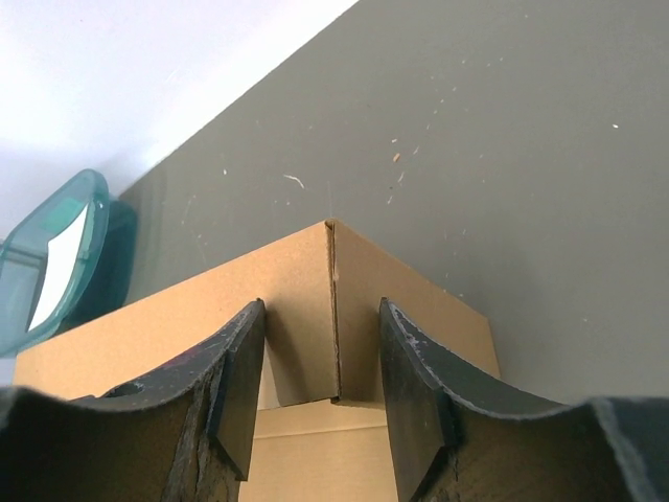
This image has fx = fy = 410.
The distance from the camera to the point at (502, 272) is 28 cm.
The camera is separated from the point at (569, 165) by 28 cm.
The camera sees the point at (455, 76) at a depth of 36 cm.
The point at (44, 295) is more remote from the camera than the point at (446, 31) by 30 cm.
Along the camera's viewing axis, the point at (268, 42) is 55 cm out.
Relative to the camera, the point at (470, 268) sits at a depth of 29 cm.
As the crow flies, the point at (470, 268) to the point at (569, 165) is 9 cm.
